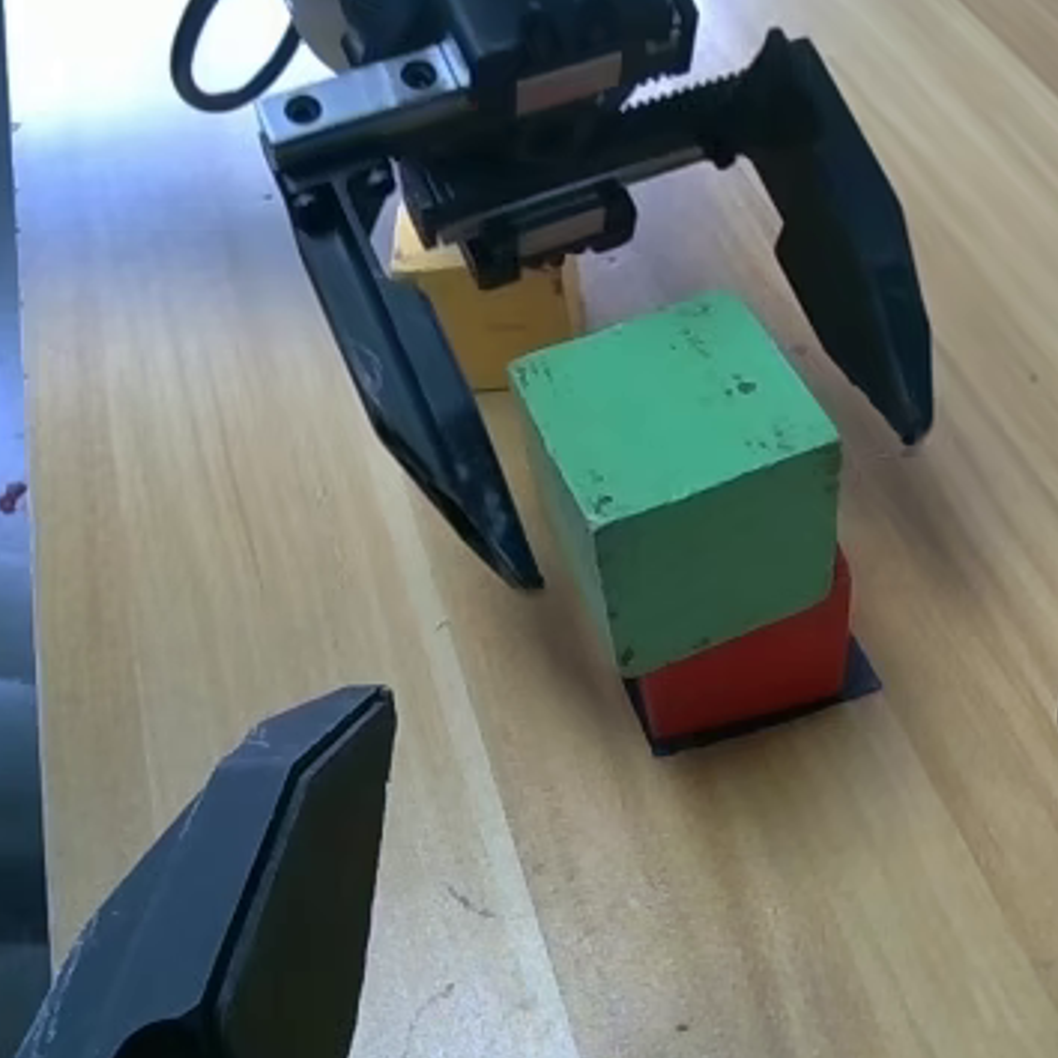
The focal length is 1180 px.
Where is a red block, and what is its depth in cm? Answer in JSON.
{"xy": [784, 667], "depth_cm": 23.0}
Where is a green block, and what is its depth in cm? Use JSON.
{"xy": [685, 446], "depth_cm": 17.9}
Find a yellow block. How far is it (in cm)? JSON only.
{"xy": [533, 312], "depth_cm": 28.4}
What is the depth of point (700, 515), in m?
0.18
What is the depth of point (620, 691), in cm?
24.7
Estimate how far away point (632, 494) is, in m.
0.17
